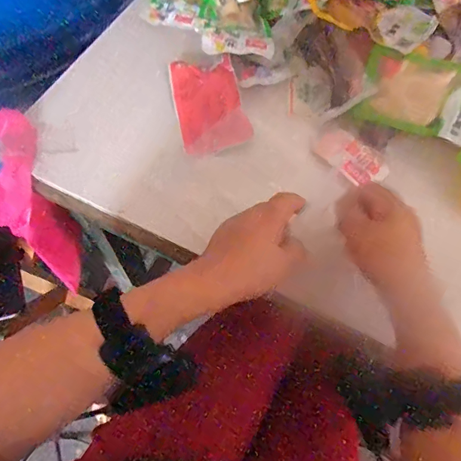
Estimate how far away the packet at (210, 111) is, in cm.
46.2
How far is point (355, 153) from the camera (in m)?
0.430
